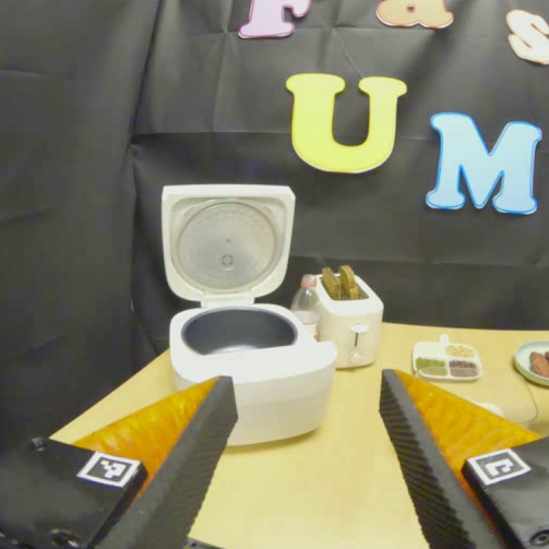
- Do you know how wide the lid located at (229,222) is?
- around 249 millimetres
